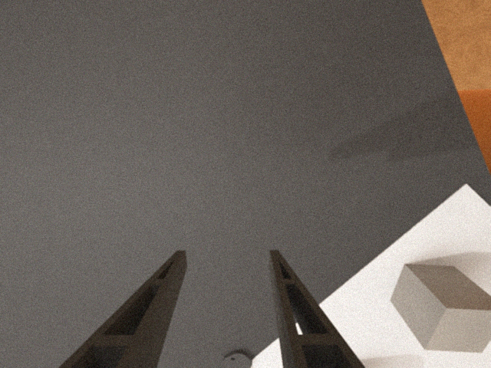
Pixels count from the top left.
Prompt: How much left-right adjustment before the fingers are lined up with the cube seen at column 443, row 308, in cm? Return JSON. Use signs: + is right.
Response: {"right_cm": 12.1}

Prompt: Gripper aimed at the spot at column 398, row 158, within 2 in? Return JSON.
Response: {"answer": false}

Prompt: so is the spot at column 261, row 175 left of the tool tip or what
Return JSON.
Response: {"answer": false}

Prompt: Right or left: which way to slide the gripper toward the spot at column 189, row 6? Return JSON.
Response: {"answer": "left"}

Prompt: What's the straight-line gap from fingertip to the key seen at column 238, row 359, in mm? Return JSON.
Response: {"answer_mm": 174}

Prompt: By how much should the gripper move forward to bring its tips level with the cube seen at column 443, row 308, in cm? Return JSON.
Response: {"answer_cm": 2.8}

